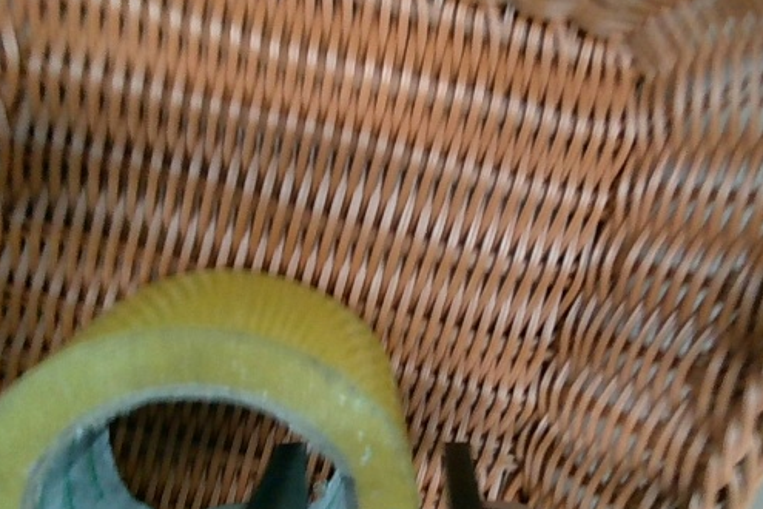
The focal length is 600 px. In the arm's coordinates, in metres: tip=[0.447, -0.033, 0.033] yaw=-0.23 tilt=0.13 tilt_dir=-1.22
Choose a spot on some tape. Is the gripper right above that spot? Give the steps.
Tape: at (259, 341)
Going straight down, the gripper lands at: (372, 475)
Gap right in the picture ≈ -0.024 m
Gap up in the picture ≈ 0.049 m
Picture right, in the arm's axes = (cos(yaw), sin(yaw)) = (cos(-0.23), sin(-0.23)) = (0.974, -0.228)
Picture up, in the arm's axes = (-sin(yaw), cos(yaw)) = (0.228, 0.974)
Move = gap right × picture right + gap up × picture up = -0.024 × (0.974, -0.228) + 0.049 × (0.228, 0.974) = (-0.012, 0.053) m
New position = tip + move = (0.447, -0.033) + (-0.012, 0.053) = (0.435, 0.020) m
Length of the move = √((-0.012)² + 0.053²) = 0.054 m
Lined up (within 0.02 m)? 0.054 ≥ 0.02, so no
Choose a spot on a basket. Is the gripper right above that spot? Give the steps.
Basket: at (571, 131)
Going straight down, the gripper lands at: (372, 475)
Gap right in the picture ≈ 0.061 m
Gap up in the picture ≈ 0.091 m
Picture right, in the arm's axes = (cos(yaw), sin(yaw)) = (cos(-0.23), sin(-0.23)) = (0.974, -0.228)
Picture up, in the arm's axes = (-sin(yaw), cos(yaw)) = (0.228, 0.974)
Move = gap right × picture right + gap up × picture up = 0.061 × (0.974, -0.228) + 0.091 × (0.228, 0.974) = (0.080, 0.075) m
New position = tip + move = (0.447, -0.033) + (0.080, 0.075) = (0.527, 0.042) m
Length of the move = √(0.080² + 0.075²) = 0.110 m
Lined up (within 0.02 m)? 0.110 ≥ 0.02, so no
